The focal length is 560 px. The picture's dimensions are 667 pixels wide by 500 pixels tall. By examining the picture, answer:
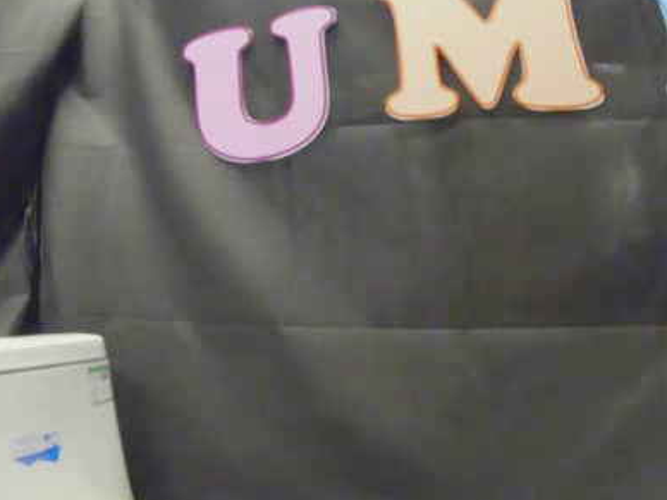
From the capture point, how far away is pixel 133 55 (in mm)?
1015

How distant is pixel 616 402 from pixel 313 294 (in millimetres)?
524

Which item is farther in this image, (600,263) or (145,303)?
(145,303)

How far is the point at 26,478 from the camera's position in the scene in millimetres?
649

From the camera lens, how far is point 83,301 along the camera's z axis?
0.989m

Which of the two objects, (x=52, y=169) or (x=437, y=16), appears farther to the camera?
(x=52, y=169)

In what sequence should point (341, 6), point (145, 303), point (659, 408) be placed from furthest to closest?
point (145, 303)
point (341, 6)
point (659, 408)

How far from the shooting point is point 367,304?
87.3 centimetres

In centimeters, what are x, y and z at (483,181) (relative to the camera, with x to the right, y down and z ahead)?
(22.5, -12.2, 82.3)

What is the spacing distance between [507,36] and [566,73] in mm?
111

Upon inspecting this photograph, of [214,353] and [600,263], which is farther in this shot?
[214,353]

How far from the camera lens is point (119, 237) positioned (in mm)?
989

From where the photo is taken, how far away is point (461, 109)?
0.826m

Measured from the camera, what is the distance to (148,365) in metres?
0.964

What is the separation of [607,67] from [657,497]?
0.806m

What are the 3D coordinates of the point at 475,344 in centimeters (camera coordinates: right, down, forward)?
(21.6, 16.3, 82.8)

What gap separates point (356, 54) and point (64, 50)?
61.4cm

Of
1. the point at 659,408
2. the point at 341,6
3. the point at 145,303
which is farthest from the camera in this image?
the point at 145,303

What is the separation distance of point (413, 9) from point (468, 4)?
0.089m

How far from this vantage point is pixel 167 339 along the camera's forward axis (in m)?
0.958

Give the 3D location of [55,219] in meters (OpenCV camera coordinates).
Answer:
(-0.540, -0.080, 1.006)

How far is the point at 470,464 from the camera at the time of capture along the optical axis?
82.0cm

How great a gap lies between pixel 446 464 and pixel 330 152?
0.606 m
